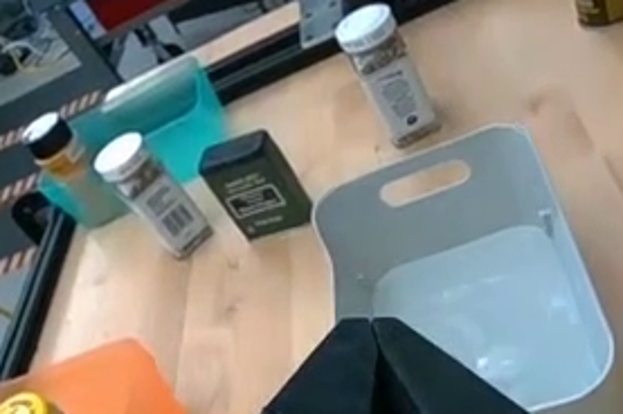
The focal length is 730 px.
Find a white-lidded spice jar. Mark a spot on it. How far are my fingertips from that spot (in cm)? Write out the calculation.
Where the fingertips would meet: at (372, 359), depth ≈ 11.0 cm
White-lidded spice jar: at (156, 199), depth ≈ 59.6 cm
Ahead = object depth − fingertip depth = 59.6 − 11.0 = 48.6 cm
Right of the fingertips ≈ -13.1 cm
Down from the fingertips ≈ -4.6 cm
Straight-line distance = √(ahead² + right² + down²) = √(48.6² + (-13.1)² + (-4.6)²) = 50.5 cm
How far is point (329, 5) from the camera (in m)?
0.802
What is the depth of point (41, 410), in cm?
39.5
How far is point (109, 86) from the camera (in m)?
2.649
